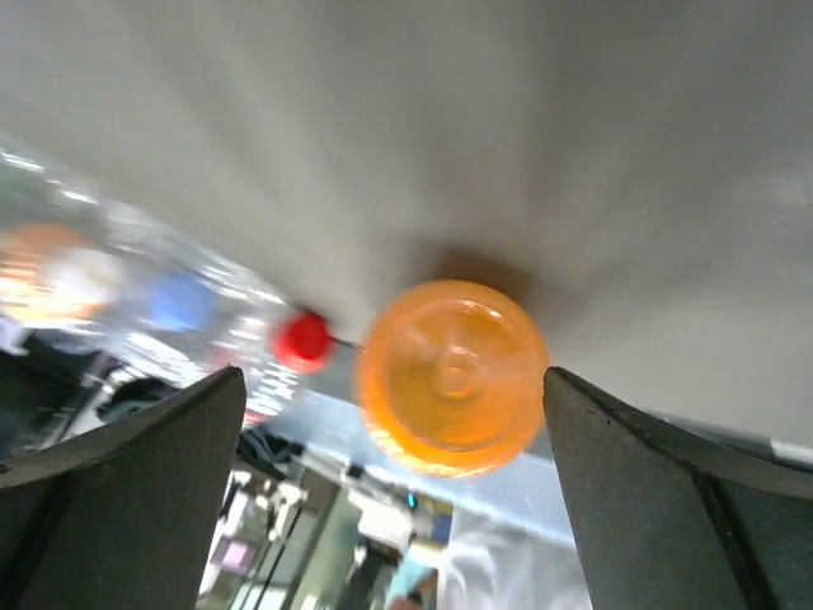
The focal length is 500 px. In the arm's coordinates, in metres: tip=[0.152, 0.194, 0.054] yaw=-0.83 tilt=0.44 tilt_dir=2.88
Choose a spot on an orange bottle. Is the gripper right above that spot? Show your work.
Orange bottle: pixel (452, 361)
Spot straight below the gripper: (434, 281)
Offset right in the picture ≈ 0.014 m
Offset up in the picture ≈ -0.018 m
Picture right, in the arm's axes = (cos(yaw), sin(yaw)) = (cos(-0.83), sin(-0.83)) = (0.675, -0.738)
Picture up, in the arm's axes = (-sin(yaw), cos(yaw)) = (0.738, 0.675)
Move = offset right × picture right + offset up × picture up = 0.014 × (0.675, -0.738) + (-0.018) × (0.738, 0.675) = (-0.004, -0.022) m
Target = tip + move = (0.152, 0.194) + (-0.004, -0.022) = (0.148, 0.172) m
Length of the move = √((-0.004)² + (-0.022)²) = 0.022 m
Lined up (within 0.02 m)? 0.022 ≥ 0.02, so no
